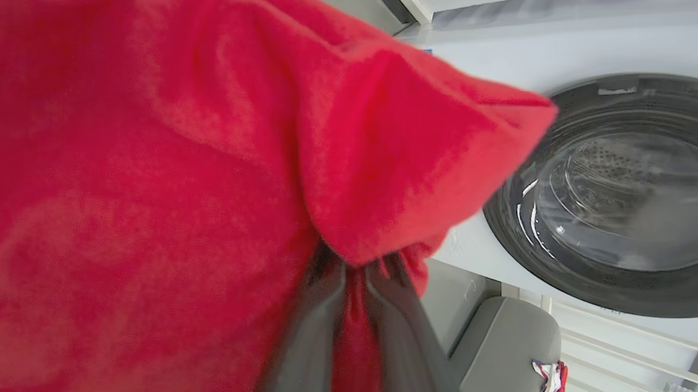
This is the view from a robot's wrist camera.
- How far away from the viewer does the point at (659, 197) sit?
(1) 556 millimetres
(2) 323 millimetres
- 1
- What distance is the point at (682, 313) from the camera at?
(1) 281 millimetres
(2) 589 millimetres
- 2
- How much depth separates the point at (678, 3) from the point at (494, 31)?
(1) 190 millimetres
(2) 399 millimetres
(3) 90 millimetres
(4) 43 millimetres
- 1
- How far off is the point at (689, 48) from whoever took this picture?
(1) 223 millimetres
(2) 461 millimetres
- 2
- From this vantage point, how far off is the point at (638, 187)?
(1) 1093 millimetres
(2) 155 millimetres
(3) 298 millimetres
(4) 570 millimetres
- 4
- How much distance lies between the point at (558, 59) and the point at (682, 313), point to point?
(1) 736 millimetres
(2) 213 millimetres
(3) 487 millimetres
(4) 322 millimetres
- 3
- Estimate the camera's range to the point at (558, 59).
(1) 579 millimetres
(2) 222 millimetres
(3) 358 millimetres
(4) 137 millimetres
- 1
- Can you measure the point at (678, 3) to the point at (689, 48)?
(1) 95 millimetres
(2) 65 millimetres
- 2
